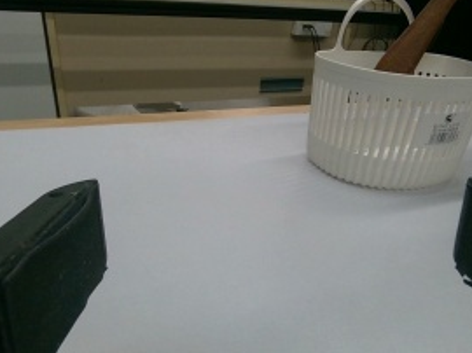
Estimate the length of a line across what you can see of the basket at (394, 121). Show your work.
True size ≈ 14.3 cm
Edge pixels: (316, 63), (471, 132)
Apparent size = sqrt((471 - 316)^2 + (132 - 63)^2) = 170 px
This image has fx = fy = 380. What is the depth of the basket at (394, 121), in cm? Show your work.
Depth = focal length * true size / apparent size = 380 * 14.3 / 170 = 32.0 cm
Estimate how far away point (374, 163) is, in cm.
31.9
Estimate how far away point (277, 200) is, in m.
0.307
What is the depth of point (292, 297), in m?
0.211
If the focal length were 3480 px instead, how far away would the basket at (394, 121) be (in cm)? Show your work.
Depth = focal length * true size / apparent size = 3480 * 14.3 / 170 = 292.7 cm
